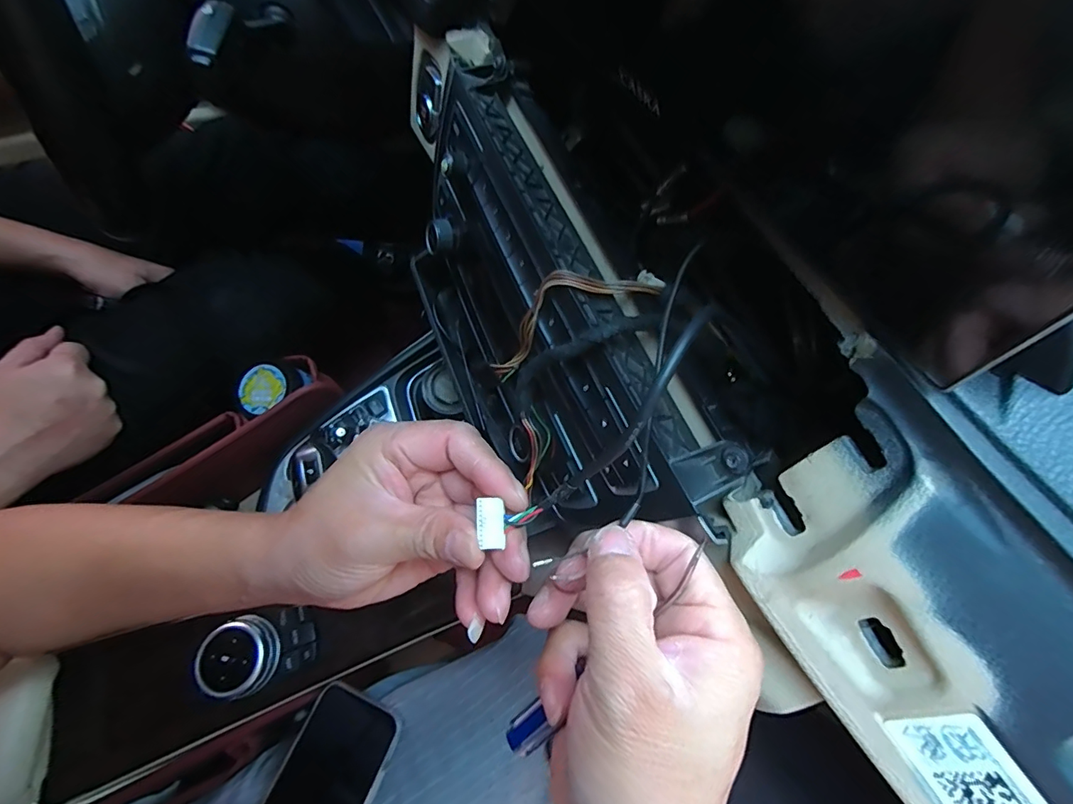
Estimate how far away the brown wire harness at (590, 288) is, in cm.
26.4
